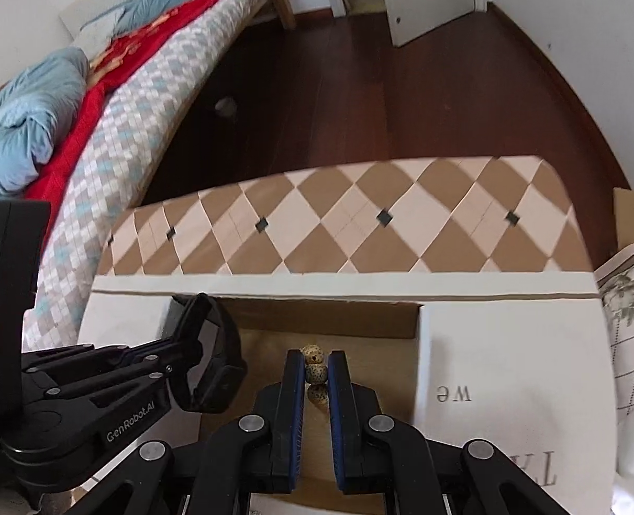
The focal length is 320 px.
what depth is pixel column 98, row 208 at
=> The camera is 45.2 centimetres from pixel column 98, row 208.
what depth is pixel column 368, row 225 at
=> The camera is 29.0 centimetres from pixel column 368, row 225.
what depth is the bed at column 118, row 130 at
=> The camera is 53.1 centimetres from the bed at column 118, row 130.
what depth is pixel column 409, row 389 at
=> The camera is 21.6 centimetres from pixel column 409, row 389.
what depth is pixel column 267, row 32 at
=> The camera is 168.1 centimetres from pixel column 267, row 32.
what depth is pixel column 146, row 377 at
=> The camera is 13.2 centimetres from pixel column 146, row 377.
